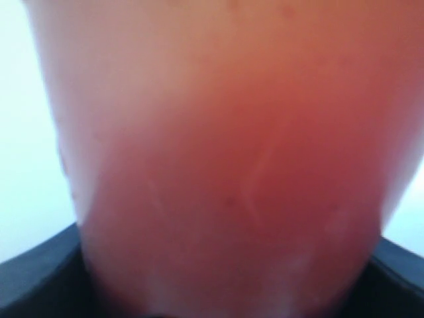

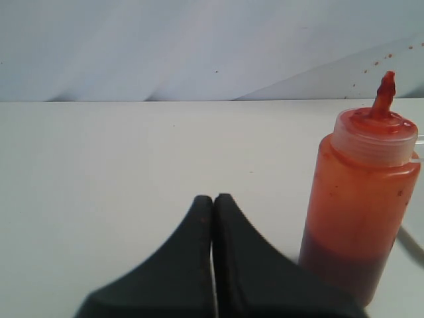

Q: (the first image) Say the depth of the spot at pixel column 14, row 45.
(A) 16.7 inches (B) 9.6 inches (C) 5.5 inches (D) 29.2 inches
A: (B) 9.6 inches
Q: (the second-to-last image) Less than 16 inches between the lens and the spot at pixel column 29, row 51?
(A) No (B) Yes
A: (B) Yes
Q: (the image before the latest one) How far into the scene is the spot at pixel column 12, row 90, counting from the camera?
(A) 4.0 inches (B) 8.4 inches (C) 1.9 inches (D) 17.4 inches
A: (B) 8.4 inches
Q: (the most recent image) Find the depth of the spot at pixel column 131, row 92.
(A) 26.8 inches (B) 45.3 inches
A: (A) 26.8 inches
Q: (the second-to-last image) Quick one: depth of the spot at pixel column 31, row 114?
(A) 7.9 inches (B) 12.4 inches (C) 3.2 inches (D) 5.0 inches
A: (A) 7.9 inches
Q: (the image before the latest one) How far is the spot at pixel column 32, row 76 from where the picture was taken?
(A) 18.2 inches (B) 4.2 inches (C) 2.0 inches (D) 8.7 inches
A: (D) 8.7 inches
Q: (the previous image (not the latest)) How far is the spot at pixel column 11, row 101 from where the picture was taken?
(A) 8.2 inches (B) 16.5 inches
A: (A) 8.2 inches
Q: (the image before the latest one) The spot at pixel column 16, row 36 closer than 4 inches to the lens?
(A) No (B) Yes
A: (A) No
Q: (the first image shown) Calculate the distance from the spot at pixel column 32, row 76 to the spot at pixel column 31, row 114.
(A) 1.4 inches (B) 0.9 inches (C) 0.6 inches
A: (A) 1.4 inches
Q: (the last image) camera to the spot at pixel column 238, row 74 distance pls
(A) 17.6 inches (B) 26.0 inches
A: (B) 26.0 inches
